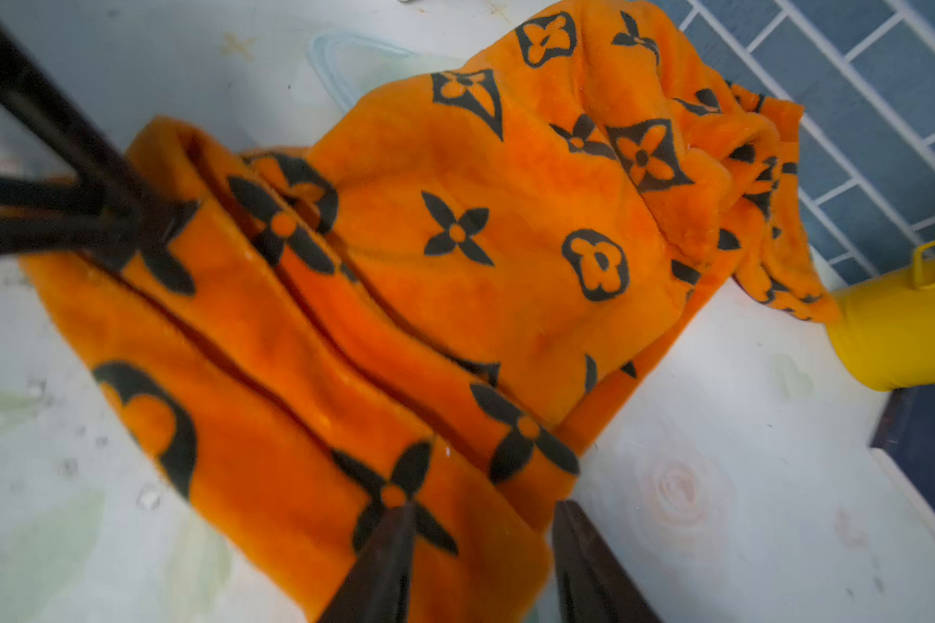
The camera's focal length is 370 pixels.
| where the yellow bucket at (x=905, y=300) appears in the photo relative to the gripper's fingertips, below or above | above |
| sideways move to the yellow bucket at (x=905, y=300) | 13.3 inches to the right |
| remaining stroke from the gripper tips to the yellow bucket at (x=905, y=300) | 7.8 inches |
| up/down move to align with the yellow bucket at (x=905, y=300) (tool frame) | 1.4 inches down |
